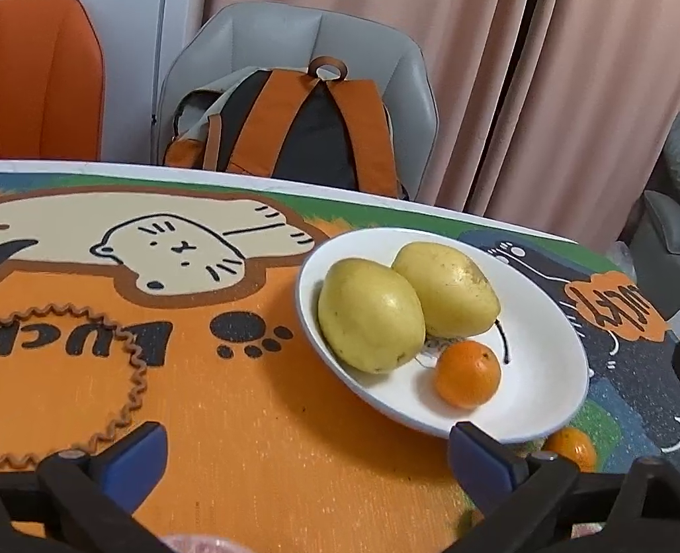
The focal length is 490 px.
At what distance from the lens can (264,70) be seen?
0.778 metres

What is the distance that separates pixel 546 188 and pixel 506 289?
1571mm

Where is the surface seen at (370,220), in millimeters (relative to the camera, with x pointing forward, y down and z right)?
(485, -55, 30)

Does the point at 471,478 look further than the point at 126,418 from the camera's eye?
No

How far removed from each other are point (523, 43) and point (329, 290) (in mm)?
1537

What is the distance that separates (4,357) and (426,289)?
26.9 centimetres

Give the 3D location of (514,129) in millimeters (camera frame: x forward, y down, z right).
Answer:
(1587, -514, 607)

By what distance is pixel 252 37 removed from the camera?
0.789 m

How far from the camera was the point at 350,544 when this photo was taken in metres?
0.211

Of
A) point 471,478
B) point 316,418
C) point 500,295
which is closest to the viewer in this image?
point 471,478

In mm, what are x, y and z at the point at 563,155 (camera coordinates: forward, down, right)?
(1680, -460, 843)

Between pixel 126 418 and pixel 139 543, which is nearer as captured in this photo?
pixel 139 543

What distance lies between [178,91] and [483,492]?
31.29 inches

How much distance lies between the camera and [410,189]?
32.11 inches

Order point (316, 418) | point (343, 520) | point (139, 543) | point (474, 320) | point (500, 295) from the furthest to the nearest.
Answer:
1. point (500, 295)
2. point (474, 320)
3. point (316, 418)
4. point (343, 520)
5. point (139, 543)

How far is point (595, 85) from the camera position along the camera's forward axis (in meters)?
1.519

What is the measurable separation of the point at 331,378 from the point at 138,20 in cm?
93.0

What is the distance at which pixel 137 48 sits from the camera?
35.60 inches

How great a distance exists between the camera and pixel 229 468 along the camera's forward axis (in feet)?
0.760

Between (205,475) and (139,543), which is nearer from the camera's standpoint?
(139,543)

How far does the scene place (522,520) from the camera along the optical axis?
2.74 inches

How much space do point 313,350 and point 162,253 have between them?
0.146 meters

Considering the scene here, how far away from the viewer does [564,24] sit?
136.3 centimetres
